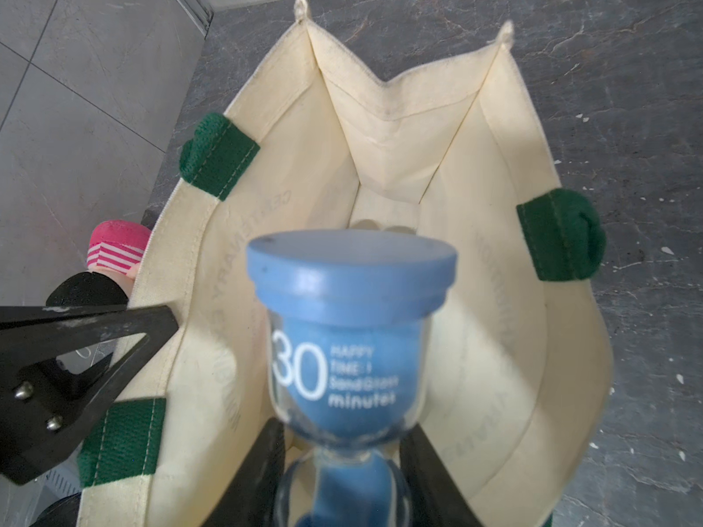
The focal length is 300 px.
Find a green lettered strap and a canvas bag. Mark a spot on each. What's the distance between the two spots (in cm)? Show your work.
Green lettered strap: pixel (118, 454), depth: about 16.1 cm
Canvas bag: pixel (421, 152), depth: about 19.2 cm
Offset in the image plane: about 23.7 cm
Depth offset = 19.2 - 16.1 = 3.1 cm
Straight-line distance = sqrt(offset in the image plane^2 + depth offset^2) = sqrt(23.7^2 + 3.1^2) = 23.9 cm
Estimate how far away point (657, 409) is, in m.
0.255
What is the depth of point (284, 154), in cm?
18.1
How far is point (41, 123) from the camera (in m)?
0.447
